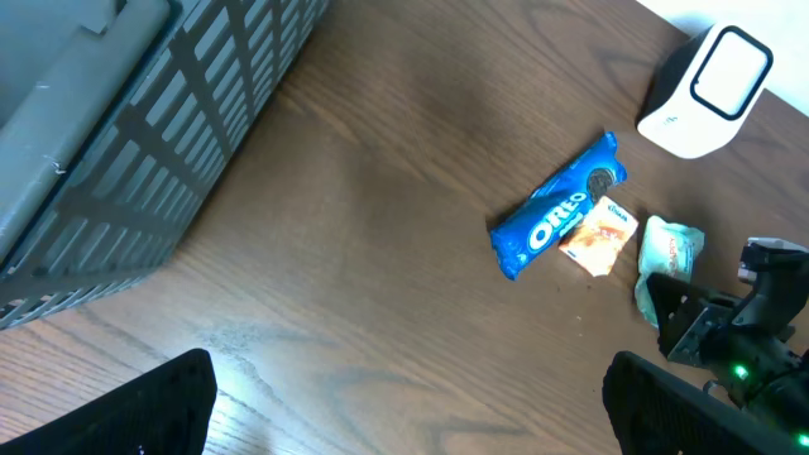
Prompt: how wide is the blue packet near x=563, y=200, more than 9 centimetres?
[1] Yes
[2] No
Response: [2] No

